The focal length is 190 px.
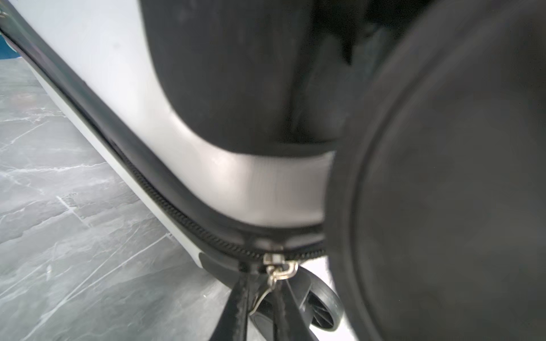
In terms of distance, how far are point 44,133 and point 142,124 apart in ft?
0.86

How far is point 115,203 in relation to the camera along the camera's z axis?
7.66 inches

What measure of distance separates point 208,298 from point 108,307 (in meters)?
0.07

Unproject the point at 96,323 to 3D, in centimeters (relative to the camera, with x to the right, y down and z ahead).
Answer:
(-12.3, 10.4, 13.9)

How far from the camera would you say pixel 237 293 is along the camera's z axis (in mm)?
75

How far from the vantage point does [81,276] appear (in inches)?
6.04

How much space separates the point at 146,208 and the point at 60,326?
3.77 inches

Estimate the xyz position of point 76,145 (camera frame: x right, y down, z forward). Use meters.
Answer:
(-0.222, -0.031, 0.226)

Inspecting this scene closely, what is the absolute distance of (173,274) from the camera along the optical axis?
16.8 centimetres

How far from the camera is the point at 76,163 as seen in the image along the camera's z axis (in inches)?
8.35

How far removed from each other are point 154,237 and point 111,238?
0.04 metres

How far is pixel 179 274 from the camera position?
169 mm

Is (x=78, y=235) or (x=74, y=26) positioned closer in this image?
(x=74, y=26)

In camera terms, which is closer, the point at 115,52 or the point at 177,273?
the point at 115,52

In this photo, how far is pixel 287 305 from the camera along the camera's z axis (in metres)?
0.07

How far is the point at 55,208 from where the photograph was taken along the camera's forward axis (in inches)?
7.08

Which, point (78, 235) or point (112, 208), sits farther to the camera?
point (112, 208)
